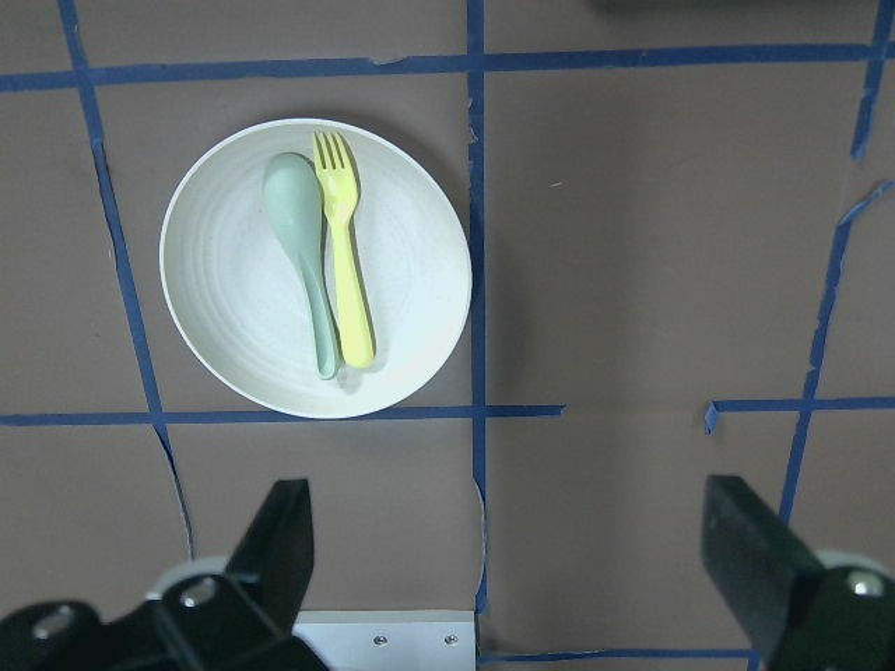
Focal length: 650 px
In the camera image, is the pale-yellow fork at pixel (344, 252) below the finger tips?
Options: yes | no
no
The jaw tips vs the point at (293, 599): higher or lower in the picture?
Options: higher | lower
higher
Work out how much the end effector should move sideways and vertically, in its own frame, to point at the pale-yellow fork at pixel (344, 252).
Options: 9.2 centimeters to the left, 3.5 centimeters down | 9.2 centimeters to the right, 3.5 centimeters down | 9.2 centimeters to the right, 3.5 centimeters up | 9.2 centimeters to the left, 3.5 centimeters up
9.2 centimeters to the left, 3.5 centimeters up
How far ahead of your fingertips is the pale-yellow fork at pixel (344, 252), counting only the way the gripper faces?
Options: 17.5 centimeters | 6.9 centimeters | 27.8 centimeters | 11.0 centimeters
27.8 centimeters
